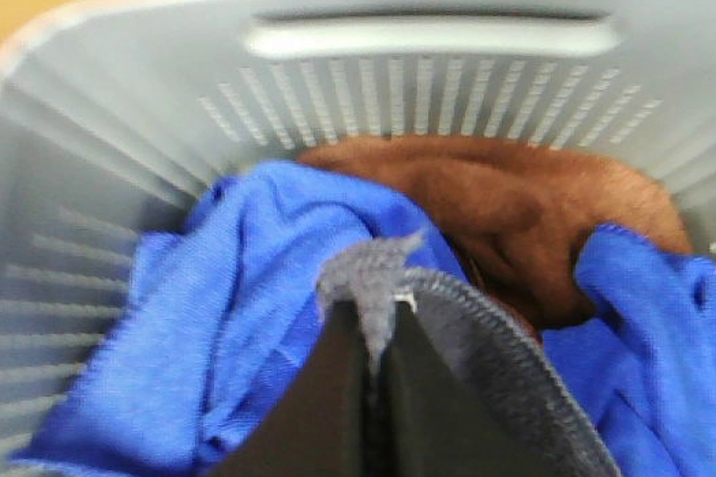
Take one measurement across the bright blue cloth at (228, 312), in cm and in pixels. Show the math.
True size ≈ 15.0 cm
Endpoints: (34, 463), (389, 189)
Size in pixels = √((389 − 34)² + (463 − 189)²) = 448 px
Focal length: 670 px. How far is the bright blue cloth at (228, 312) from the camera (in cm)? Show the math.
Distance = focal length × true size / size in pixels = 670 × 15.0 / 448 = 22.4 cm
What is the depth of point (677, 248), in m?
0.286
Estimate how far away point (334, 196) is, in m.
0.264
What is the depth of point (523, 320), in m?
0.288
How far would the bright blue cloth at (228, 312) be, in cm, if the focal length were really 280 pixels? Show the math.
Distance = focal length × true size / size in pixels = 280 × 15.0 / 448 = 9.4 cm
